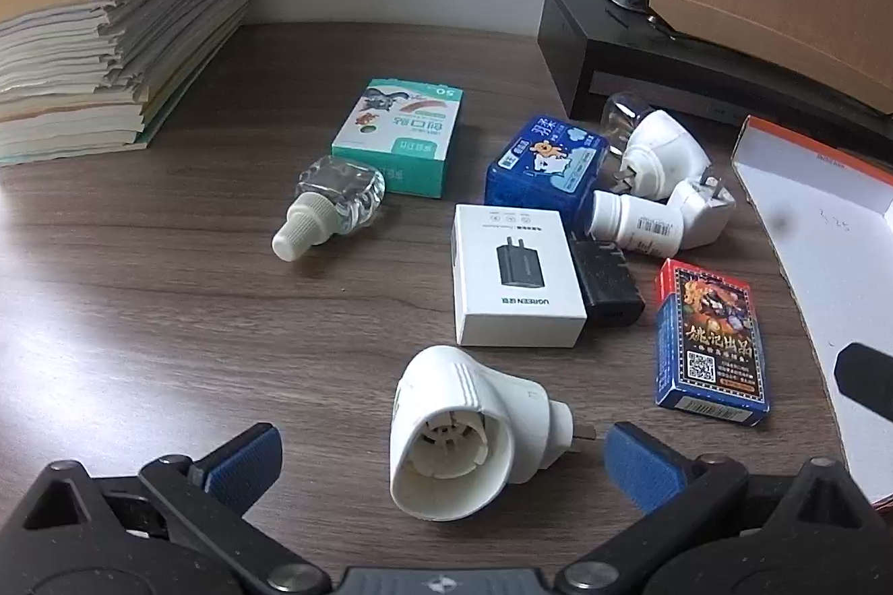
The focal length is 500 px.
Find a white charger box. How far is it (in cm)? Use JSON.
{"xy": [515, 274], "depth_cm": 23.7}
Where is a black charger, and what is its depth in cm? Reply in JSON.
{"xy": [606, 284], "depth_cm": 24.7}
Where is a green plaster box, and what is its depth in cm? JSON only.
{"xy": [401, 136], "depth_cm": 29.6}
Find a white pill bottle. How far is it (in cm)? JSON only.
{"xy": [637, 224], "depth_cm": 27.2}
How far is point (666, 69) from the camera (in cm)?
35.3
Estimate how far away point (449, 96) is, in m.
0.335
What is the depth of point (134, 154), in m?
0.323
